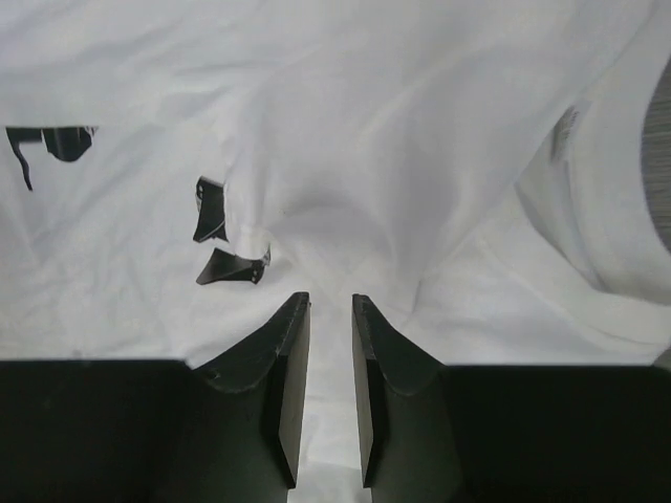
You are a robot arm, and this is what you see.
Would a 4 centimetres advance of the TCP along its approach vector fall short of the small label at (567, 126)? yes
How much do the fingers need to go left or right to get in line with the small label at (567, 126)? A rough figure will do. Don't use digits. right eleven centimetres
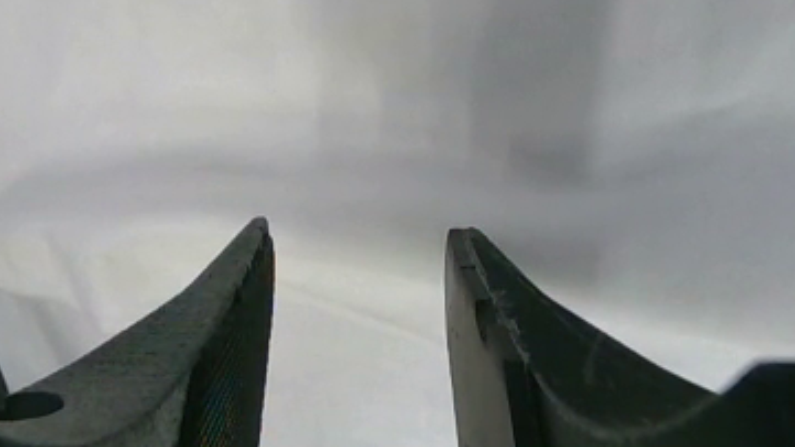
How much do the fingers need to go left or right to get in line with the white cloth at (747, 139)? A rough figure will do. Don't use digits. right six centimetres
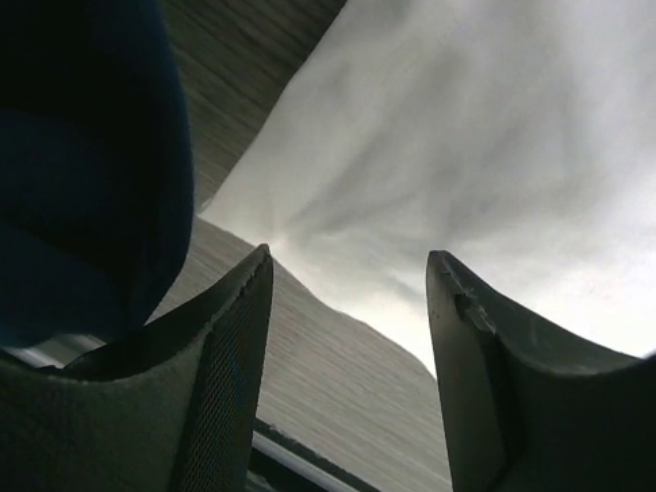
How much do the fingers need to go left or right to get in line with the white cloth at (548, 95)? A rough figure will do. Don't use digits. right five centimetres
